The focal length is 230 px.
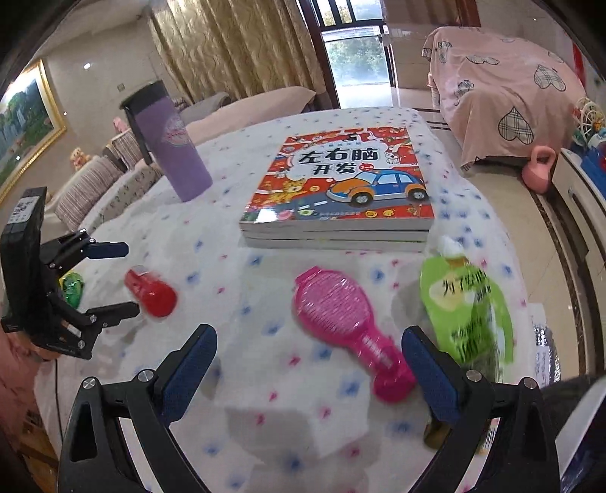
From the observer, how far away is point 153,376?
0.06m

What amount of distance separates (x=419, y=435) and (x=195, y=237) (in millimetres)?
277

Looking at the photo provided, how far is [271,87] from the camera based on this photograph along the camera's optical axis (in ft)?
5.56

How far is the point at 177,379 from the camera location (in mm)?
67

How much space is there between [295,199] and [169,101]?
0.25m

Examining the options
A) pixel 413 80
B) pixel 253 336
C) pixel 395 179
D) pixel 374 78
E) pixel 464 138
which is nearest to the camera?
pixel 253 336

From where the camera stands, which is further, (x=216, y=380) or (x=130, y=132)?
(x=130, y=132)

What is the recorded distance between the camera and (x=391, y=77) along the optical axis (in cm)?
235.8

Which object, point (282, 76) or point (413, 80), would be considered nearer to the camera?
point (282, 76)

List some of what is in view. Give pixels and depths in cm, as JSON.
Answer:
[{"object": "brush", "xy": [349, 328], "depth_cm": 13.6}]

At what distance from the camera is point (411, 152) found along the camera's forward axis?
20.6cm

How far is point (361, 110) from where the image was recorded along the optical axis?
382 millimetres

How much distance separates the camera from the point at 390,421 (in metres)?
0.10

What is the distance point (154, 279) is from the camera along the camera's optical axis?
7.64 inches

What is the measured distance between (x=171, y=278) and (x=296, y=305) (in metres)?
0.15

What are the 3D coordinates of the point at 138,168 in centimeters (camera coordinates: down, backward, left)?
(-69.3, -131.5, 128.5)

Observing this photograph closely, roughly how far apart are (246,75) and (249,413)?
7.964ft

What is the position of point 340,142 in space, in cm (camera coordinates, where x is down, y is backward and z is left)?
(-13.9, -24.7, -3.7)
